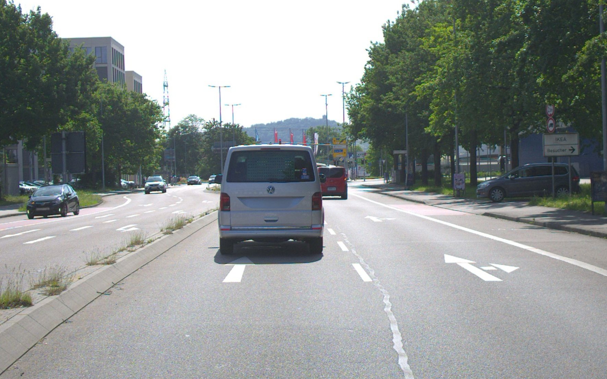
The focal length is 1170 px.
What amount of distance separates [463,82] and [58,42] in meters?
30.3

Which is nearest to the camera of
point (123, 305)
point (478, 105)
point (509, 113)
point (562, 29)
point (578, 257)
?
point (123, 305)

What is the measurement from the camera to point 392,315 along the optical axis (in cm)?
1208

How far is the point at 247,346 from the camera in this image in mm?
10018

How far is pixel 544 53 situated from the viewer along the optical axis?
135 ft

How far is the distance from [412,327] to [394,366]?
6.74 ft

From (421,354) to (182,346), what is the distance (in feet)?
6.61

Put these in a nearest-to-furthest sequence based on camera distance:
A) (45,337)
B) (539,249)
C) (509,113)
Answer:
(45,337) < (539,249) < (509,113)

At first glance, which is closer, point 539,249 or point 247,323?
point 247,323

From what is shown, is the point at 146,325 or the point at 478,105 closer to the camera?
the point at 146,325

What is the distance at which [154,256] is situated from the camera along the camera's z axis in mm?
19095

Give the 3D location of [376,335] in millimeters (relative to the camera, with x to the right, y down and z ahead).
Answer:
(659, 1322, 10669)

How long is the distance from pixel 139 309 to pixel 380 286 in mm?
3589

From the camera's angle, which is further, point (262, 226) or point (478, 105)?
point (478, 105)

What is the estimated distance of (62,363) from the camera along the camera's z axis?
29.6 ft

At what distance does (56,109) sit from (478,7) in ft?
108

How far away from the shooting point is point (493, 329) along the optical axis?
11.1 meters

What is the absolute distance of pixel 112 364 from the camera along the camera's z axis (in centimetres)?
896

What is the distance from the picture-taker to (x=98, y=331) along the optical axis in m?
10.7

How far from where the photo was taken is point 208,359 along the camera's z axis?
933cm

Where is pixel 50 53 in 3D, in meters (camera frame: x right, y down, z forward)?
(-17.03, -9.10, 78.79)

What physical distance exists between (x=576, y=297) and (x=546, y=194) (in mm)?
32316

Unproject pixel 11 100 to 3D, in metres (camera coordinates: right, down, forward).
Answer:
(-18.49, -5.58, 74.15)
